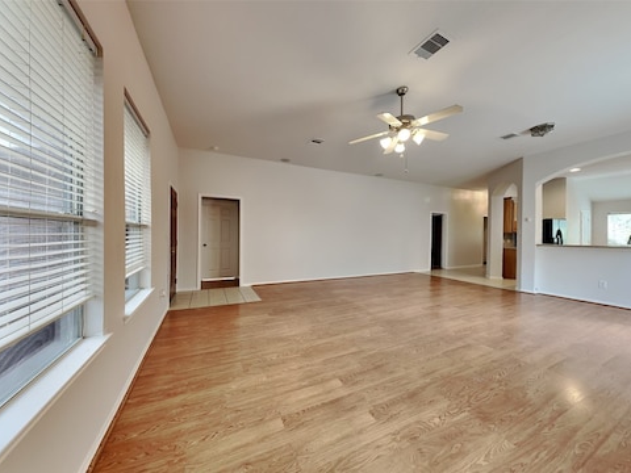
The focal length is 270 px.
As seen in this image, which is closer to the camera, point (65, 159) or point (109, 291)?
point (65, 159)

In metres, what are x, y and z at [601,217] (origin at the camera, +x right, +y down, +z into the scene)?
(8.85, -0.59, 8.82)

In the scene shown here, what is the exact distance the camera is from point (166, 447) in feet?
4.61

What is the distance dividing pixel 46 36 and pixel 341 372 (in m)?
2.64

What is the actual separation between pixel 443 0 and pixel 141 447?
3400 millimetres

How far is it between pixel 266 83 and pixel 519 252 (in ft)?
19.0

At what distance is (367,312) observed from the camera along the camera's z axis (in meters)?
3.94

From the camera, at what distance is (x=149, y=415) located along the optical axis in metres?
1.63

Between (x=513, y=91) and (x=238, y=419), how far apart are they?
4.17m

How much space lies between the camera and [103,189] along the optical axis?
4.75 feet

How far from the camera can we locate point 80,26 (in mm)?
1281

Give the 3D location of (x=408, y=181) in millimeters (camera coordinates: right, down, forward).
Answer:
(2562, -1539, 7723)

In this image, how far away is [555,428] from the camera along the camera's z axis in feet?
5.48

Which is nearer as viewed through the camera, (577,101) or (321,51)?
(321,51)

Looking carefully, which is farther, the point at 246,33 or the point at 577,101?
the point at 577,101

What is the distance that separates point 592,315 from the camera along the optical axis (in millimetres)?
4037

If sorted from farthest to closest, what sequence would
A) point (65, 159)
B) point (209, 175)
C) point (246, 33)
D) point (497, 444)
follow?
1. point (209, 175)
2. point (246, 33)
3. point (497, 444)
4. point (65, 159)

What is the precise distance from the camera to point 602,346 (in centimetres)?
293

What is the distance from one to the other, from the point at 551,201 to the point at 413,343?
687 centimetres

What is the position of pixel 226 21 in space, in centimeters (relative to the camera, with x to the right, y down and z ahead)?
(-71, -168, 206)

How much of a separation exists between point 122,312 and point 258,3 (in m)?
2.41

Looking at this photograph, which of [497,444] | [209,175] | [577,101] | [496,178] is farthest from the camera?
[496,178]

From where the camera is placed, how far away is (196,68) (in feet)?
8.53
